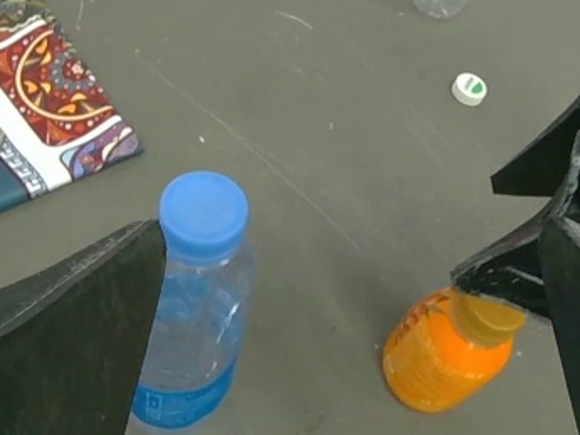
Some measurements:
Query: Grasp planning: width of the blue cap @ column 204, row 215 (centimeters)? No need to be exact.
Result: 3 cm
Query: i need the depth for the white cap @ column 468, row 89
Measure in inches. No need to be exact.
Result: 25 in
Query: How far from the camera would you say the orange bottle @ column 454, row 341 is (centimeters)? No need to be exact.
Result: 38 cm
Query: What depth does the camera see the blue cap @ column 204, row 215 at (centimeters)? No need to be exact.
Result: 23 cm
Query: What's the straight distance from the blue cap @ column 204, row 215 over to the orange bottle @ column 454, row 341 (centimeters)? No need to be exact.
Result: 20 cm
